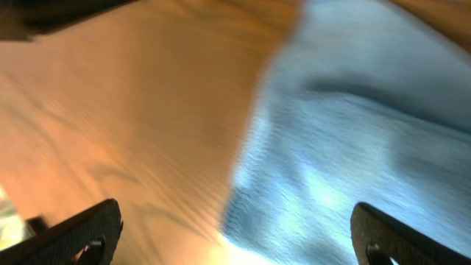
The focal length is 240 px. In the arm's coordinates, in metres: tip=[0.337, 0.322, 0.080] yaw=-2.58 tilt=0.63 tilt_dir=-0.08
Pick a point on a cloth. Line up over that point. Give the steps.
Cloth: at (358, 138)
Going straight down, the gripper lands at: (296, 172)
Offset right in the image ≈ 0.039 m
Offset up in the image ≈ 0.026 m
Image right, in the arm's axes = (cos(yaw), sin(yaw)) = (cos(-2.58), sin(-2.58)) = (-0.846, -0.533)
Image up, in the arm's axes = (-sin(yaw), cos(yaw)) = (0.533, -0.846)
Move = offset right · image right + offset up · image up = 0.039 · (-0.846, -0.533) + 0.026 · (0.533, -0.846) = (-0.019, -0.043) m
Target = tip + move = (0.337, 0.322) + (-0.019, -0.043) = (0.318, 0.279) m
Distance to move = √((-0.019)² + (-0.043)²) = 0.047 m
Lined up before the move (within 0.02 m)? 0.047 ≥ 0.02, so no
